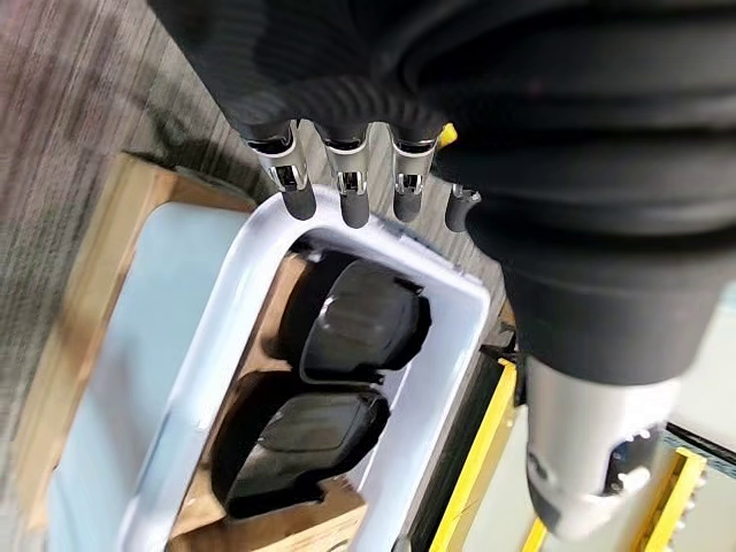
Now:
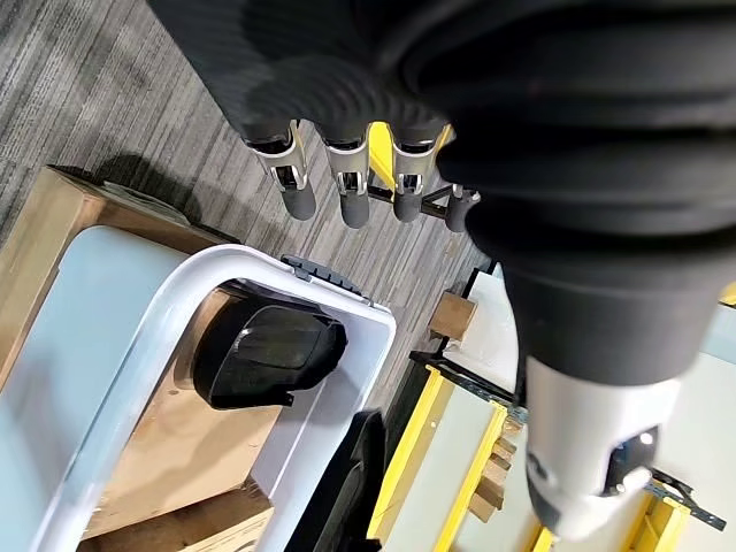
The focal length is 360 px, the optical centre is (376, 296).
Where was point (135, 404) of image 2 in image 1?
[220, 376]
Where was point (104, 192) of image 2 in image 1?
[175, 172]
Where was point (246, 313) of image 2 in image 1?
[333, 272]
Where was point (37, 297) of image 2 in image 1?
[117, 280]
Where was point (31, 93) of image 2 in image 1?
[100, 78]
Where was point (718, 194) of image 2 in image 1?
on the gripper
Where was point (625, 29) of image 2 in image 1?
on the gripper
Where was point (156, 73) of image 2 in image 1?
hidden
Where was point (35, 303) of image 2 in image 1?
[115, 286]
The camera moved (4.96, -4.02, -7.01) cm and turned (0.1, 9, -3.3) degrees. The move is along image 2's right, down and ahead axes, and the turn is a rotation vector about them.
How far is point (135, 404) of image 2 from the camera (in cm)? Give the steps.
In image 1: (220, 376)
Lens distortion: small
With the camera's turn undone = (220, 376) rotated by (-0.1, -9, 3.3) degrees = (142, 372)
Parallax in y = 372 − 404 = -32 px
Pixels from centre = 372 − 296 = 76 px
Depth = (focal length × move down − pixels from centre × move ahead) ÷ parallax = (360 × (-4.02) − 76 × (-7.01)) ÷ (-32) = (-1447.2 − (-532.76)) ÷ (-32) = -914.44 ÷ (-32) = 28.6 cm
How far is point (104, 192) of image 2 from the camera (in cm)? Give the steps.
In image 1: (175, 172)
Lens distortion: small
With the camera's turn undone = (175, 172) rotated by (-0.1, -9, 3.3) degrees = (102, 145)
Parallax in y = 145 − 192 = -47 px
Pixels from centre = 145 − 296 = -151 px
Depth = (focal length × move down − pixels from centre × move ahead) ÷ parallax = (360 × (-4.02) − (-151) × (-7.01)) ÷ (-47) = (-1447.2 − 1058.51) ÷ (-47) = -2505.71 ÷ (-47) = 53.3 cm
